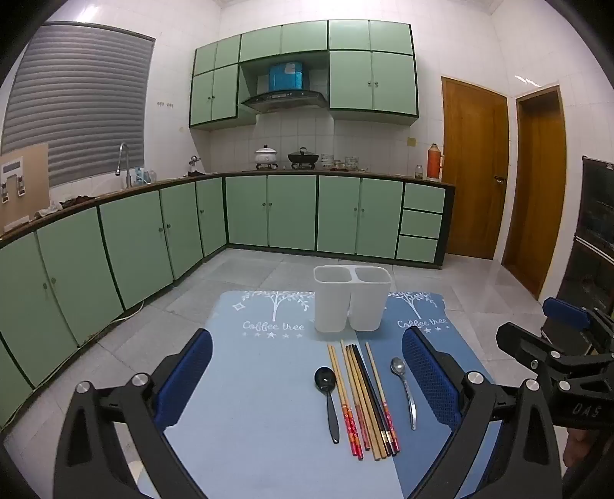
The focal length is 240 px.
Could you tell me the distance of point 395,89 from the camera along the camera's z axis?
5.033 feet

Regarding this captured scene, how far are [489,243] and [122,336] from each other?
3.571 meters

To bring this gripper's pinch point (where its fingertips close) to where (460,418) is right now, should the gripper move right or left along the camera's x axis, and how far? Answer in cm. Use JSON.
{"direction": "right", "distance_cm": 5.3}

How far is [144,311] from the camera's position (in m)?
1.295

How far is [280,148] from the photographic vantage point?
241.2cm

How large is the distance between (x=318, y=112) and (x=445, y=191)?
153.1 cm

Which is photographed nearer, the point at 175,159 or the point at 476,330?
the point at 476,330

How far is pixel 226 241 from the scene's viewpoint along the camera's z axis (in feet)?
7.753

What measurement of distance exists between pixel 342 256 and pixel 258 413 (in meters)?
1.931

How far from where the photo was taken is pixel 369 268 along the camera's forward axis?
49.0 cm

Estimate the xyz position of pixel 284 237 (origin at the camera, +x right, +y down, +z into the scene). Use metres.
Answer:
(-0.212, -0.226, 2.232)

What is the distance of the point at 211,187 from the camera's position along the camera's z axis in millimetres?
1991

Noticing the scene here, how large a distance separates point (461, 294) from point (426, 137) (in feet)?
5.344

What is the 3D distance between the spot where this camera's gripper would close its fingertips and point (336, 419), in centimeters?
25.2

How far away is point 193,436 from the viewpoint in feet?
0.773

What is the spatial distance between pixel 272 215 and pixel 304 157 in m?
0.637

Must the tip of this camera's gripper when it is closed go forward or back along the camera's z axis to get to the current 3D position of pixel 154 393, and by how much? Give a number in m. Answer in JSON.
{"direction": "back", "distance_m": 0.070}

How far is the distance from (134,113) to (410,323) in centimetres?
246.2

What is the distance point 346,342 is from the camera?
449 millimetres

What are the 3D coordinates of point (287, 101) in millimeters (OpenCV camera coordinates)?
(-192, -1540, 1890)

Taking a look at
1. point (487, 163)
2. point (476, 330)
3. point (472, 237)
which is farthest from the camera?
point (472, 237)

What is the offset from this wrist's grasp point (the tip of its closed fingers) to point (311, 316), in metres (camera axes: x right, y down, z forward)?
(0.011, 0.091, 0.399)

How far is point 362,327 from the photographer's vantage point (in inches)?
18.75

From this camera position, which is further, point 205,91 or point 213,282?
point 205,91

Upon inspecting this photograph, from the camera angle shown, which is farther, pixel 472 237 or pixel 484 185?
pixel 472 237

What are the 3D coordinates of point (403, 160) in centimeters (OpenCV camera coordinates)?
(101.2, -105.1, 215.6)

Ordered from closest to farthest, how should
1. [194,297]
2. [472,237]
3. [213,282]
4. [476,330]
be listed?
[476,330] → [194,297] → [213,282] → [472,237]
